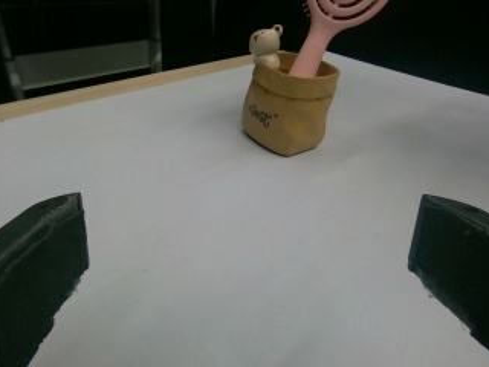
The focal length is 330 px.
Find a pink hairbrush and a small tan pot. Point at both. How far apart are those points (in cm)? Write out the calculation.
Pink hairbrush: pixel (346, 17), depth ~ 28.9 cm
Small tan pot: pixel (286, 103), depth ~ 28.7 cm
Gap across the image ~ 9.3 cm
Depth gap = 28.9 - 28.7 = 0.2 cm
Total distance = sqrt(gap across the image**2 + depth gap**2) = sqrt(9.3**2 + 0.2**2) = 9.3 cm
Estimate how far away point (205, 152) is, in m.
0.319
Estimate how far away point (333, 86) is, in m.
0.293
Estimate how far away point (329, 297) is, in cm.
19.7
